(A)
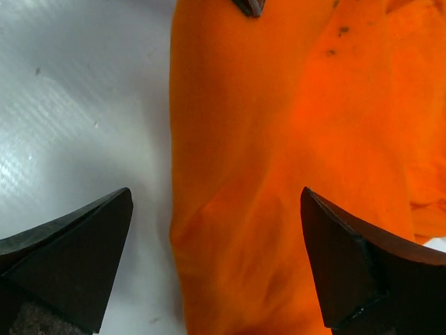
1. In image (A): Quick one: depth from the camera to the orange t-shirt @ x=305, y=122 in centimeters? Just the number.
18.3
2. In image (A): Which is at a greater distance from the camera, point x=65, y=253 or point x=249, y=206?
point x=249, y=206
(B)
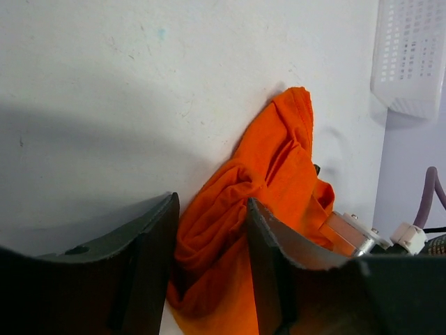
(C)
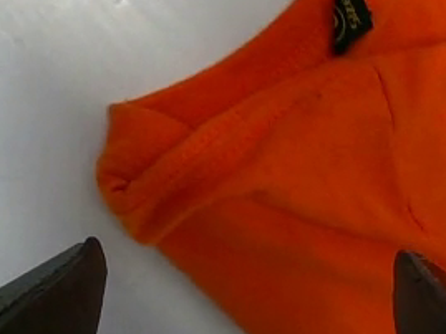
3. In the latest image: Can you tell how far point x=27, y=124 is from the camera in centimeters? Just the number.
19.6
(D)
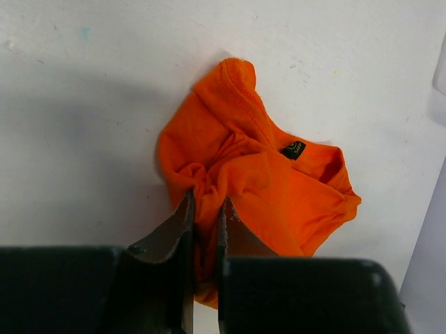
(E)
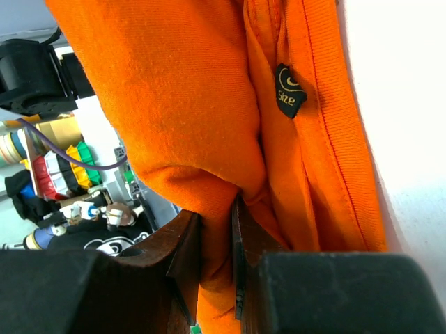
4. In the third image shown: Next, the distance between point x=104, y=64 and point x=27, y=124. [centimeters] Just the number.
2.9
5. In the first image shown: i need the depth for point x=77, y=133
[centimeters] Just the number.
15.6
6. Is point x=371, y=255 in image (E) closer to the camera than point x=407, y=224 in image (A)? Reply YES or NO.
YES
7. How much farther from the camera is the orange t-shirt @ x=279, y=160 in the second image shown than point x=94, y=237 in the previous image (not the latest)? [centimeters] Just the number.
6.3
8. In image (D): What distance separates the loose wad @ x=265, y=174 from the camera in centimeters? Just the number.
16.2
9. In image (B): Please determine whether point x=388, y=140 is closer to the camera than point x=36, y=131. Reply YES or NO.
NO
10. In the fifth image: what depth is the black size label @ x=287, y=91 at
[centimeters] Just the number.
9.6
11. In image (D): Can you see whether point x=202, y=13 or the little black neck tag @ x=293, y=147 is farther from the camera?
little black neck tag @ x=293, y=147
